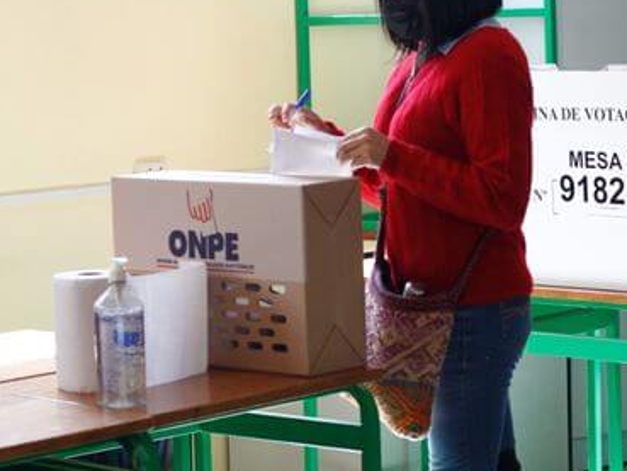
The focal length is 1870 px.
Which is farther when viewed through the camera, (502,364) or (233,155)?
(233,155)

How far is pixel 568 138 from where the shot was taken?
13.7 ft

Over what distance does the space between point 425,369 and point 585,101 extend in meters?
1.16

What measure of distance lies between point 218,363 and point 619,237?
1.28m

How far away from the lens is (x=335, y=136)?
123 inches

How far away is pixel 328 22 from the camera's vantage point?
5318 millimetres

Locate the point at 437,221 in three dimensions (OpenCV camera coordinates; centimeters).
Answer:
(21, -2, 318)

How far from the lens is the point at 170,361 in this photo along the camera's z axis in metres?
3.01

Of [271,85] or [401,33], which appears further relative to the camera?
[271,85]

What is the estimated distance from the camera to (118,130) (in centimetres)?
485

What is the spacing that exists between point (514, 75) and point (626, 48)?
254 centimetres

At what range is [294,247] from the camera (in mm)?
2987

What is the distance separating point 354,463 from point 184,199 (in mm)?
1836

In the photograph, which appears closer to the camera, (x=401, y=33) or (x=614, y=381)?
(x=401, y=33)

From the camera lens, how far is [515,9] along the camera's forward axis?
17.5ft

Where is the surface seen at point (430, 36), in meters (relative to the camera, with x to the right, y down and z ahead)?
(0.20, -0.34, 3.18)

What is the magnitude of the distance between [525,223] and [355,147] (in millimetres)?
1290

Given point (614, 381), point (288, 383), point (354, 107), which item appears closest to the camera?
point (288, 383)

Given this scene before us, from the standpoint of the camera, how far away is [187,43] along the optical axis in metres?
5.02

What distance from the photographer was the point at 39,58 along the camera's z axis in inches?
184

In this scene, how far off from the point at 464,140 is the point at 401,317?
0.31 meters

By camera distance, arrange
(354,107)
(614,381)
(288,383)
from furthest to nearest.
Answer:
(354,107), (614,381), (288,383)

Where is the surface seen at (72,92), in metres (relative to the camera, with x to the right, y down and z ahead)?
(-0.61, -0.36, 4.74)
